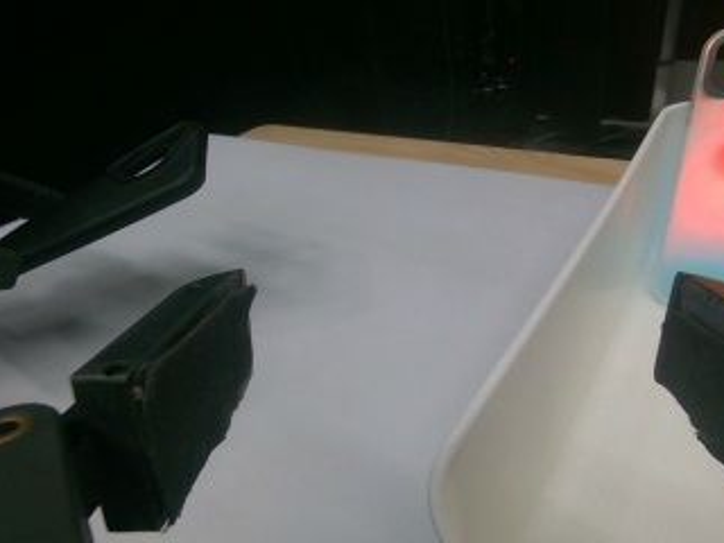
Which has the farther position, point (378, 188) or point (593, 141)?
point (593, 141)

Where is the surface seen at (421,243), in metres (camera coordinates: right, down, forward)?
(0.045, -0.021, 0.360)

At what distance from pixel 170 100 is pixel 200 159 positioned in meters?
1.167

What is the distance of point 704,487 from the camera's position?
17.7cm

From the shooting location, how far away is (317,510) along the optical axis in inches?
8.08

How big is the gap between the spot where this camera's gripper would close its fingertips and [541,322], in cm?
4.6

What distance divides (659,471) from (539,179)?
0.279 metres

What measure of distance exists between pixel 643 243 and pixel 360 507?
20.3 cm

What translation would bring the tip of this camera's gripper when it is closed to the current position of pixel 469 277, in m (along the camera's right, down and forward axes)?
(0.052, -0.003, 0.204)

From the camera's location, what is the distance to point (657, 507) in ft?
0.574

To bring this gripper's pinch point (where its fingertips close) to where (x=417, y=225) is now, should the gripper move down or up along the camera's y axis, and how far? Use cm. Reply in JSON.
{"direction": "up", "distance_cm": 4.3}

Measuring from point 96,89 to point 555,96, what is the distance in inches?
58.97

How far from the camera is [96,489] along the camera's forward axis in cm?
6.8

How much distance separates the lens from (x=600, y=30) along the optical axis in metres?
1.428

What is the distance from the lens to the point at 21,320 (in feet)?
1.218

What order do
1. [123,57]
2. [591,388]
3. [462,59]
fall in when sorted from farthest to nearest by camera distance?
1. [462,59]
2. [123,57]
3. [591,388]

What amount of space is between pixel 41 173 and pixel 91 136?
13.5 cm

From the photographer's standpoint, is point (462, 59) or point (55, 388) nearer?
point (55, 388)

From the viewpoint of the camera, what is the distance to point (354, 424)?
0.238 metres

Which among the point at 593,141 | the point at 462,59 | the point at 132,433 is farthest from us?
the point at 593,141

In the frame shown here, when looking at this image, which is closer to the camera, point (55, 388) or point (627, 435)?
point (627, 435)

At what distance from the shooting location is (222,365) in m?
0.083

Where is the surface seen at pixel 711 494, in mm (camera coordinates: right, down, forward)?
(132, 84, 174)

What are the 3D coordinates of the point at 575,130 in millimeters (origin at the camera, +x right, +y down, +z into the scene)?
(787, -520, 1741)

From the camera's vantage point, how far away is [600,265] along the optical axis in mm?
186

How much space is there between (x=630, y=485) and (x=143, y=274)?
0.355 m

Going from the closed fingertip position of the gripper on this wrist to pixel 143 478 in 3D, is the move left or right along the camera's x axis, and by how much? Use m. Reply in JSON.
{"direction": "left", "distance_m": 0.047}
